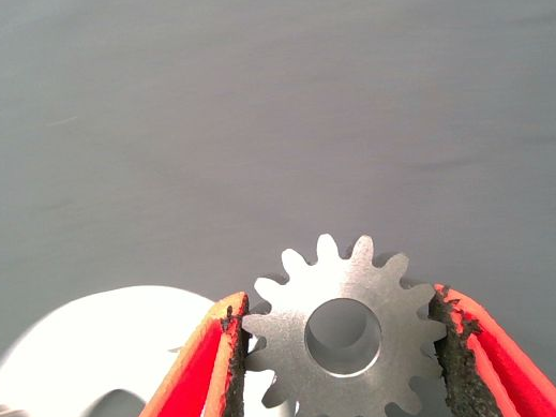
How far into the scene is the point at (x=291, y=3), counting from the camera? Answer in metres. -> 0.250 metres.
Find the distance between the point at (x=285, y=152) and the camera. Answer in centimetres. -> 22.5 centimetres.
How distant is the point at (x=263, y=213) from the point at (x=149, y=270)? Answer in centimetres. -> Best guess: 6.4 centimetres.
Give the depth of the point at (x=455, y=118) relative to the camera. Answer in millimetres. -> About 207 millimetres.
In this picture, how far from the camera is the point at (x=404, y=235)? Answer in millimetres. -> Somewhere near 199 millimetres.
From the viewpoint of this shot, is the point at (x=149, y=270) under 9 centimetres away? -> No.
